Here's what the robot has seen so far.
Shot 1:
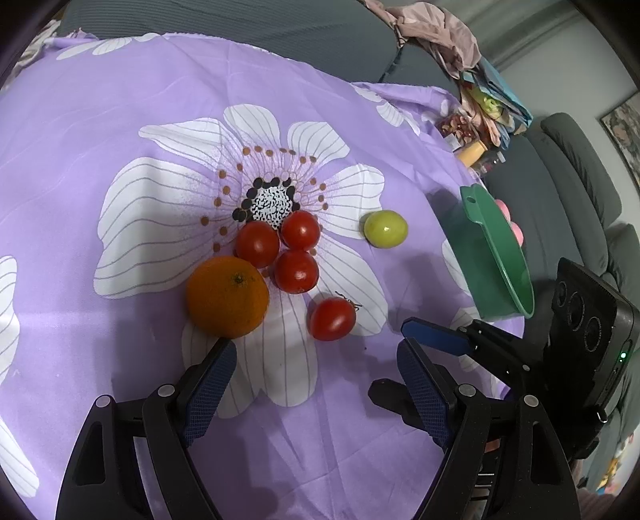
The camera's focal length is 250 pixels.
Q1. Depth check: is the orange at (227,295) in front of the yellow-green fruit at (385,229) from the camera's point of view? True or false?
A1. true

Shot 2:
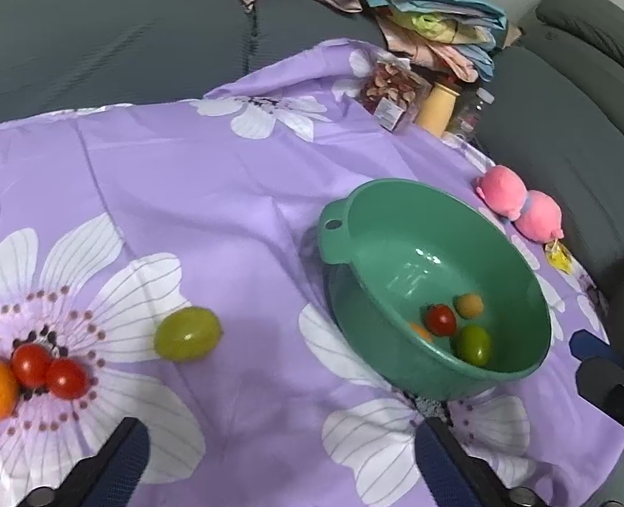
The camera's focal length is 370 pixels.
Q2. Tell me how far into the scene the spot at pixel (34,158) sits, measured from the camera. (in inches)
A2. 12.5

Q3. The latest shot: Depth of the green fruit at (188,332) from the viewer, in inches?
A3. 8.6

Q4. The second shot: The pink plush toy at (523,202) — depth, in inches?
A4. 22.4

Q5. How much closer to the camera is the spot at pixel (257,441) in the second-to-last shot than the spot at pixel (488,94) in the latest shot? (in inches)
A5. 23.0

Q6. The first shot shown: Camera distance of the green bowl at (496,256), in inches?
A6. 8.2

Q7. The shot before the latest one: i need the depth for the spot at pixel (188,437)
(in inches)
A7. 2.2

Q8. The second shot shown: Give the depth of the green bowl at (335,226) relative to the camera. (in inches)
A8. 10.4

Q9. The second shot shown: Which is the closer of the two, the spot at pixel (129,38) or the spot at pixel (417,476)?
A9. spot at pixel (417,476)

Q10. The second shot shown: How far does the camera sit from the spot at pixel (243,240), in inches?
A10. 11.2

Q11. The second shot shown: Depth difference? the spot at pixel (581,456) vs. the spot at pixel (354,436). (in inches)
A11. 3.8

